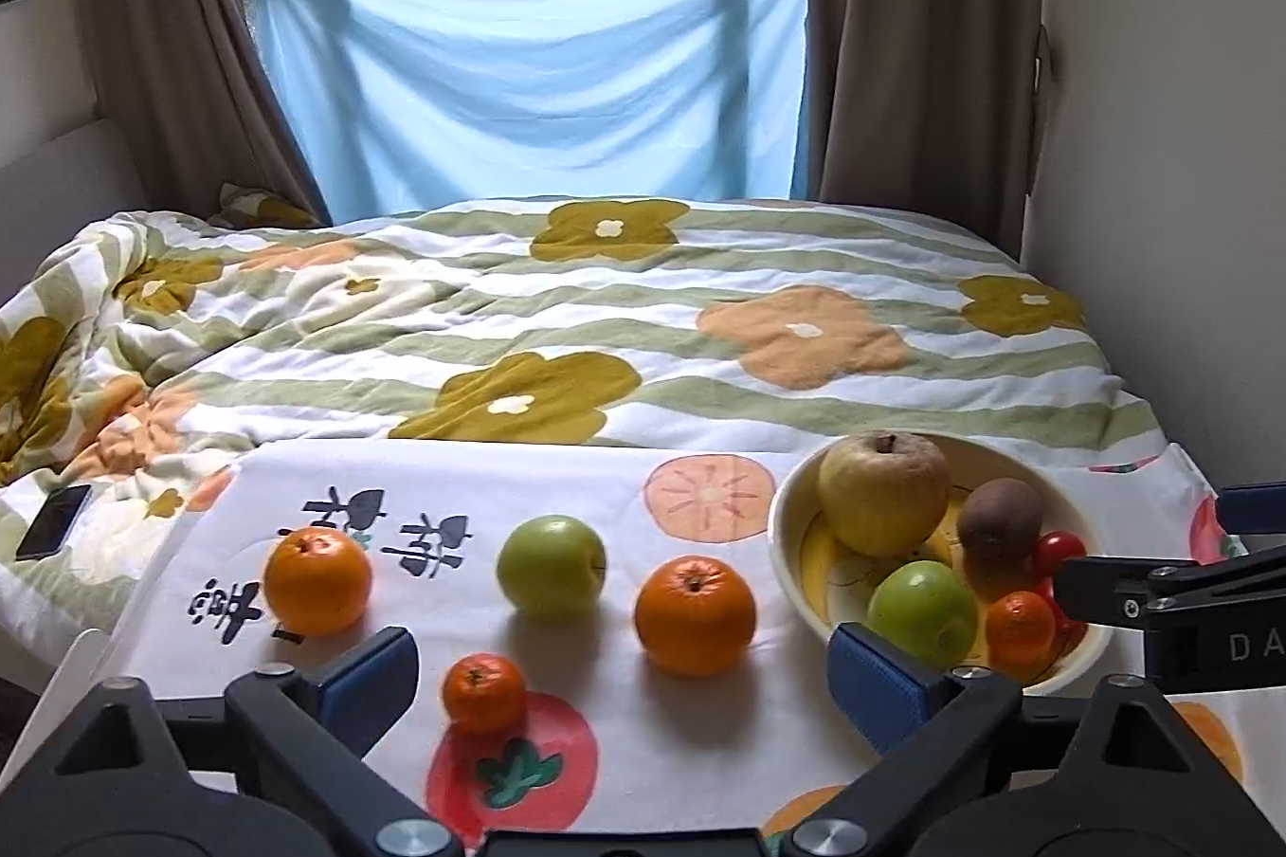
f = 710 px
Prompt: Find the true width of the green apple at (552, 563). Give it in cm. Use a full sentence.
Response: The width across the green apple at (552, 563) works out to 5.3 centimetres.

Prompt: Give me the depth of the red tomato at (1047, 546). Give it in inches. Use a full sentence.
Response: The distance between the lens and the red tomato at (1047, 546) is 13.2 inches.

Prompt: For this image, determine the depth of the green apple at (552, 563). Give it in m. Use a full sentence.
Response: The green apple at (552, 563) has a depth from the camera of 0.334 metres.

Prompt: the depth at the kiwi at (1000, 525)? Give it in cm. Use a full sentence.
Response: The estimated depth of the kiwi at (1000, 525) from the camera is 34.1 centimetres.

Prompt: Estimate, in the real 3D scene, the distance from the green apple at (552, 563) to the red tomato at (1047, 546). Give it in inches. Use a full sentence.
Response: In the real scene, the green apple at (552, 563) and the red tomato at (1047, 546) are separated by 10.5 inches, point to point.

